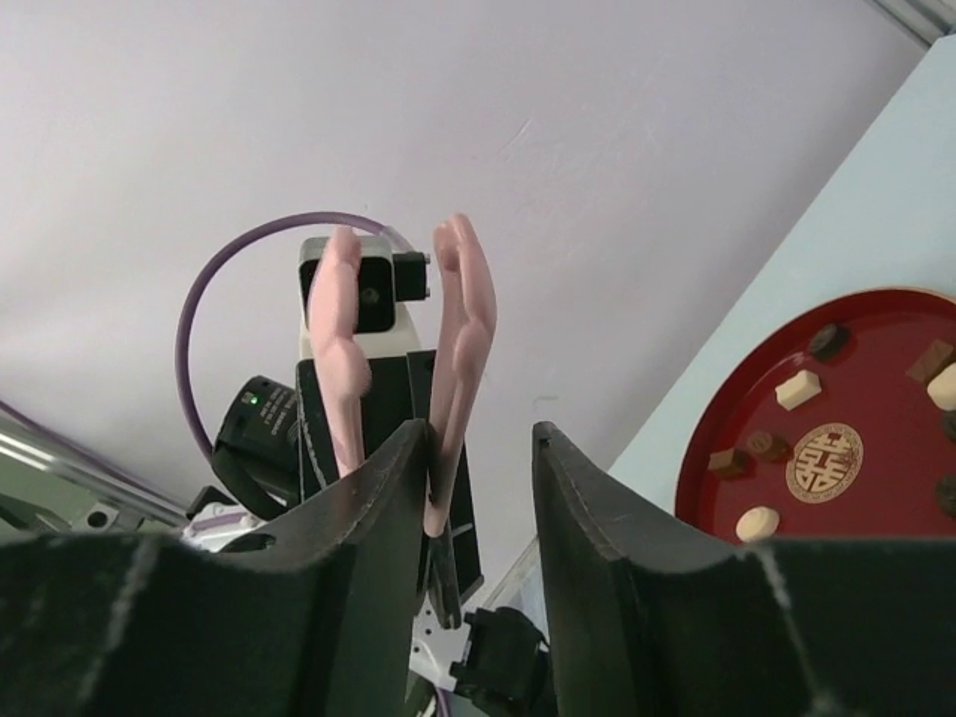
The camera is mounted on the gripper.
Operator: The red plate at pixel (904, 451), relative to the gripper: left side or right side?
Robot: right
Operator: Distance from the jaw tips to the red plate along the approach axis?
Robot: 12.7 cm
